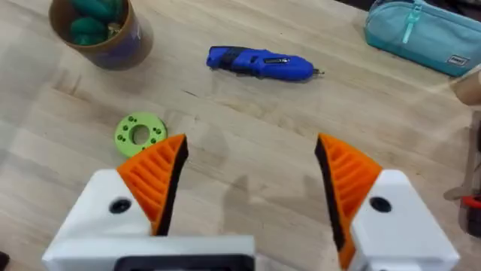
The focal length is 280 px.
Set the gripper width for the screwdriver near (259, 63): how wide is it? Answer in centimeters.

Approximately 5.0 cm

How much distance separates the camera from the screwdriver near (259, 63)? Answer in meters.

Approximately 0.523 m

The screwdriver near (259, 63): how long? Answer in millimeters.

Approximately 228 mm

